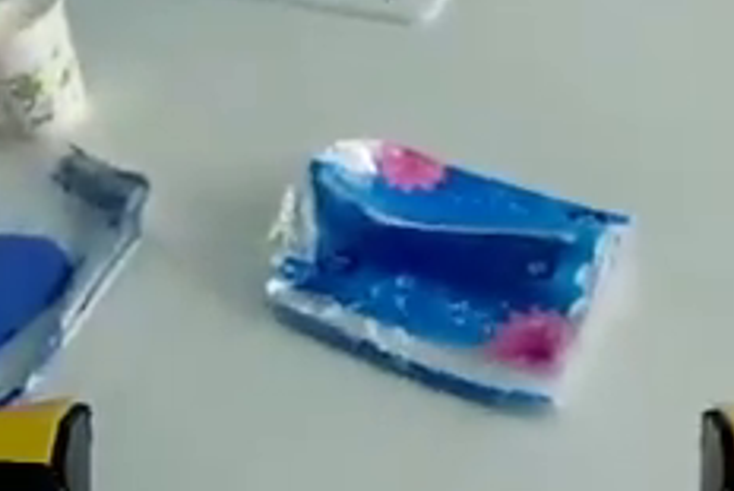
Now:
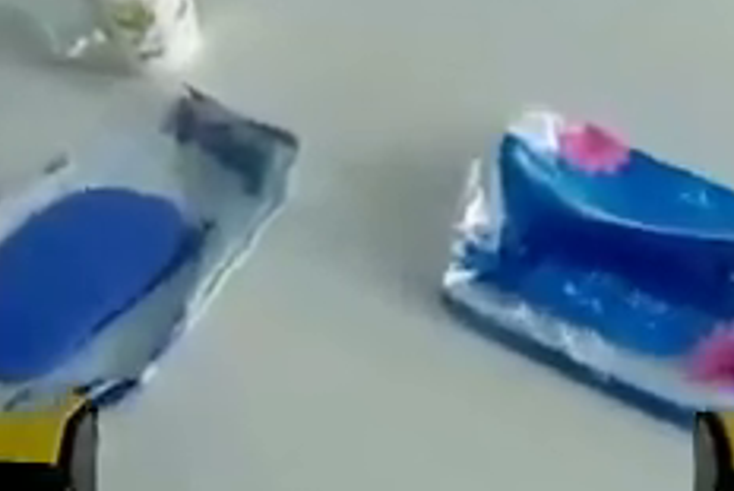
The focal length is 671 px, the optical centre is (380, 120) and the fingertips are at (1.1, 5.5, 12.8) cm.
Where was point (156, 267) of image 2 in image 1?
[41, 296]
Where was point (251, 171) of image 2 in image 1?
[114, 211]
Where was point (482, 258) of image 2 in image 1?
[301, 269]
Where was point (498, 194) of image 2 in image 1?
[311, 212]
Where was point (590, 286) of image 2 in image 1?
[396, 287]
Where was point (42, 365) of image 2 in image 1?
out of view
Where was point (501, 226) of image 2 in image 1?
[315, 240]
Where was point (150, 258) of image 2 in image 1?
[36, 289]
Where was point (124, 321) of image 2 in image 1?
[15, 341]
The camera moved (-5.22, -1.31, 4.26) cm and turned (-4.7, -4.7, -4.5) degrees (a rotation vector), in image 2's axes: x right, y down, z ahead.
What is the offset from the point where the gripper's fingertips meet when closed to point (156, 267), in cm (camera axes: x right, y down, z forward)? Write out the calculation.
In image 1: (41, 296)
Lens distortion: too large to triangulate
Depth by eye ~ 25.9 cm
Right of the camera ~ -9.2 cm
Down from the camera ~ 6.0 cm
Offset = (right, down, depth) - fingertips = (-9.2, 6.0, 25.9) - (1.1, 5.5, 12.8) = (-10.3, 0.5, 13.1) cm
Between the fingers? no
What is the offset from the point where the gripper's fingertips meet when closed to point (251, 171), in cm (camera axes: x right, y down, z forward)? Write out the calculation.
In image 1: (114, 211)
Lens distortion: too large to triangulate
Depth by eye ~ 28.0 cm
Right of the camera = (x - centre x) * depth / focal length = (251 - 380) * 28.0 / 671 = -5.4 cm
Down from the camera = (y - centre y) * depth / focal length = (171 - 120) * 28.0 / 671 = 2.1 cm
Offset = (right, down, depth) - fingertips = (-5.4, 2.1, 28.0) - (1.1, 5.5, 12.8) = (-6.5, -3.4, 15.2) cm
Between the fingers? no
